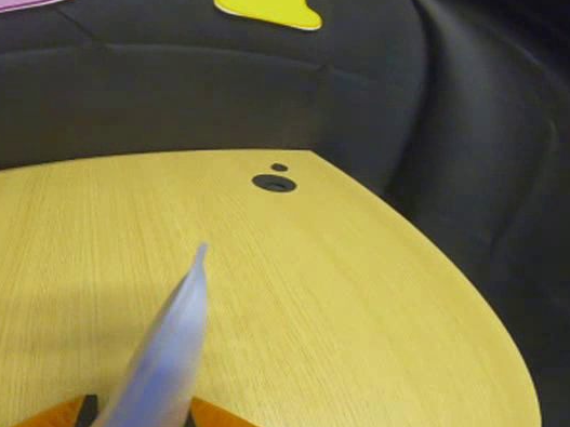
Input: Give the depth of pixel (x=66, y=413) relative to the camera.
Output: 8.1 centimeters
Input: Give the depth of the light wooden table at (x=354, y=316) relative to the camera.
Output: 25.5 centimeters
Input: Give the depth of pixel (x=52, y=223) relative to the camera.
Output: 24.9 centimeters
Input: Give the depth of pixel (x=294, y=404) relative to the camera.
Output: 16.8 centimeters
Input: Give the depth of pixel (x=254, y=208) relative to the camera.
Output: 35.4 centimeters
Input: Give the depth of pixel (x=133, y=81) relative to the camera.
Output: 37.6 centimeters
